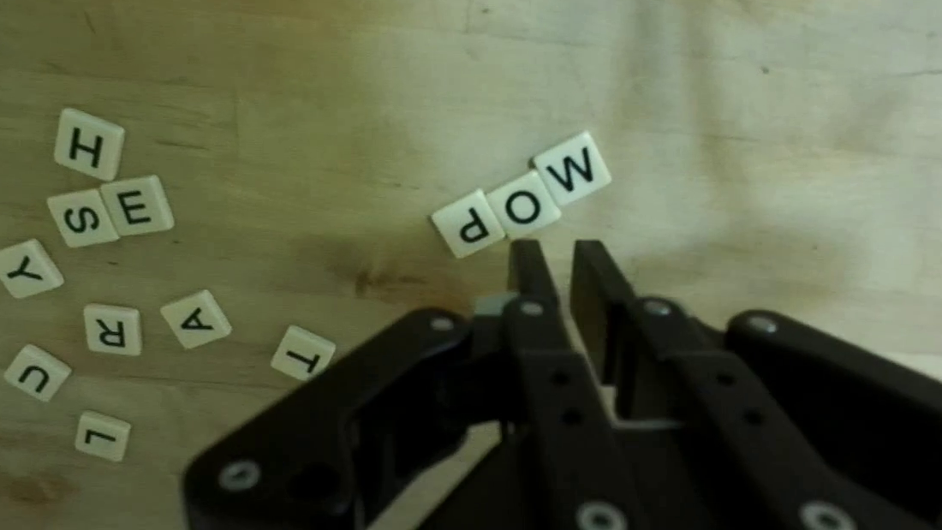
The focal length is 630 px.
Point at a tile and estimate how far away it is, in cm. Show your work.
Position in the image: (194, 318)
Edge pixels: (186, 296), (205, 343)
Span in pixels = √((205 − 186)² + (343 − 296)²) = 51 px
Actual span ≈ 1.9 cm
Depth = focal length × actual span / span in pixels = 630 × 1.9 / 51 = 23.5 cm
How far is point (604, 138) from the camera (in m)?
0.195
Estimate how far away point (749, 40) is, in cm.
18.1
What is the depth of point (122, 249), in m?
0.217
